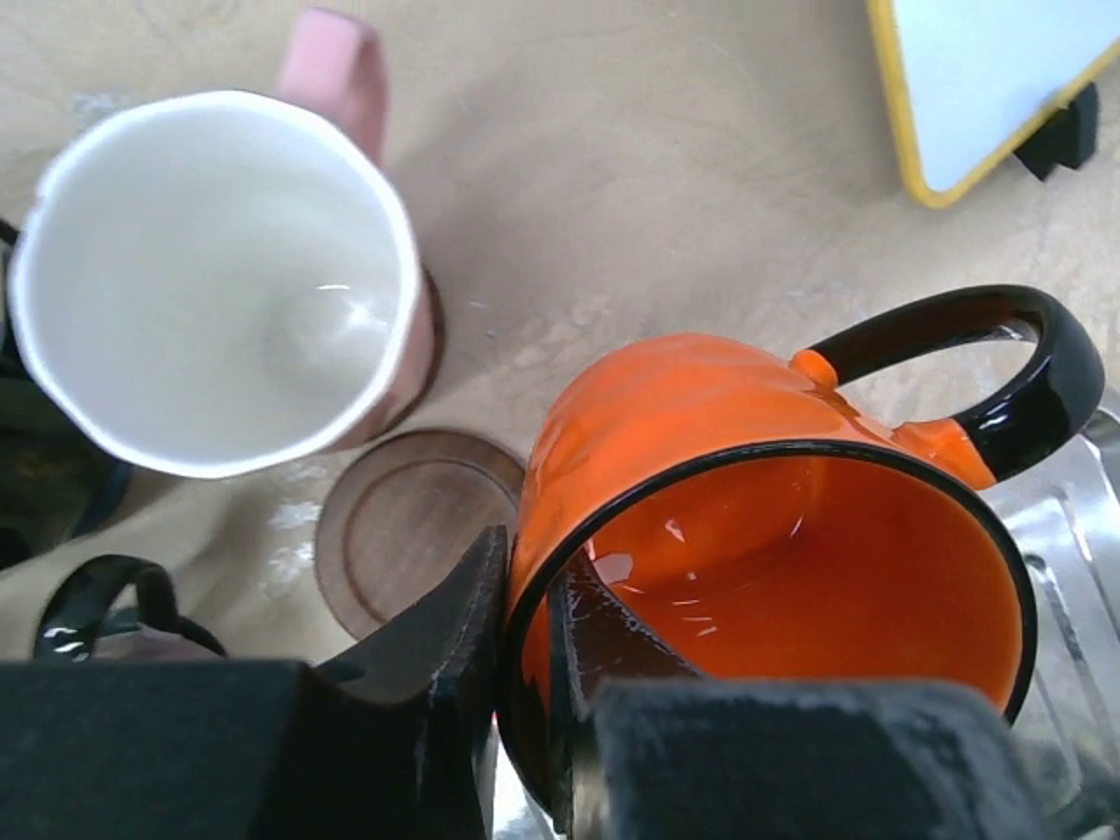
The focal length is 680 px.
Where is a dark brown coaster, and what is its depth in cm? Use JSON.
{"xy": [412, 531], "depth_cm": 25.9}
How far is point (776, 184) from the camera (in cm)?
28.6
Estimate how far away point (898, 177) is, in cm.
29.3
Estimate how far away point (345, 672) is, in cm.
7.1
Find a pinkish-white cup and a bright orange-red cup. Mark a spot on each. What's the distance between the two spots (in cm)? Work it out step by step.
Pinkish-white cup: pixel (210, 280), depth: about 20.0 cm
Bright orange-red cup: pixel (770, 525), depth: about 17.6 cm
Offset in the image plane: about 17.3 cm
Depth offset = 20.0 - 17.6 = 2.4 cm
Straight-line distance = sqrt(offset in the image plane^2 + depth offset^2) = sqrt(17.3^2 + 2.4^2) = 17.5 cm
